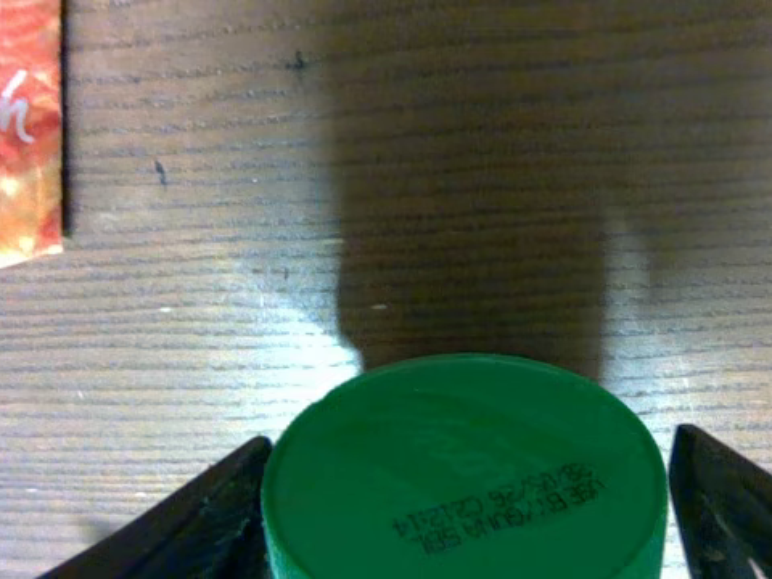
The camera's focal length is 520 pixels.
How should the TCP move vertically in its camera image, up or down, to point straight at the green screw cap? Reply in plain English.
In the wrist camera image, pointing straight at the green screw cap requires the gripper to move up.
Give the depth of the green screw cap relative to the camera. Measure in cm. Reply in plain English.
Relative to the camera, the green screw cap sits at a depth of 8.2 cm.
